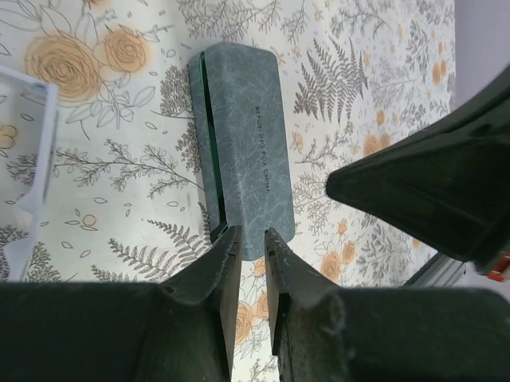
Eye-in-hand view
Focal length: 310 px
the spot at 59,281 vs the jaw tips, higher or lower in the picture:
lower
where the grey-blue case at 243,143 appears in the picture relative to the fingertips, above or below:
above
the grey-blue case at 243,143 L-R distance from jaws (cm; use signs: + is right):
-0.8
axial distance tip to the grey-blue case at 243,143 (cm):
9.2
